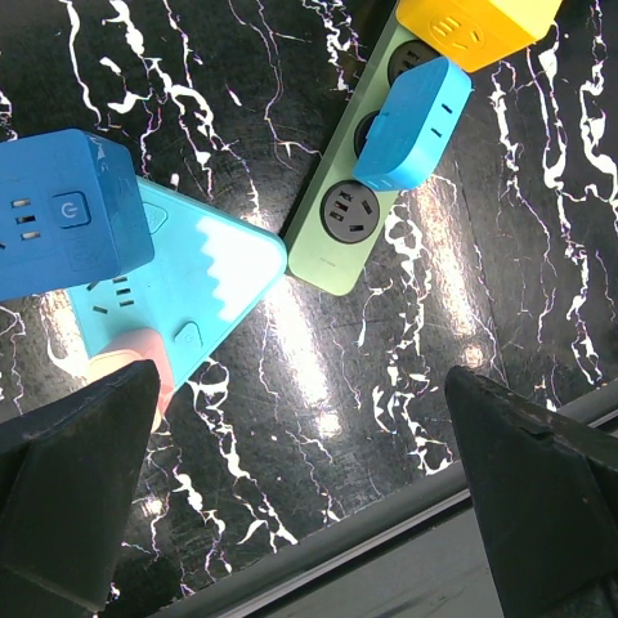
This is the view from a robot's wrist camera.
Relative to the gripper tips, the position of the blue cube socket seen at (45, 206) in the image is higher.
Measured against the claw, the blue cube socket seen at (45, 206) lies left.
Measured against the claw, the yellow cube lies right.
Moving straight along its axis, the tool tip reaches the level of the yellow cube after 20 cm.
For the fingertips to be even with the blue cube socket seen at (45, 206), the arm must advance 7 cm.
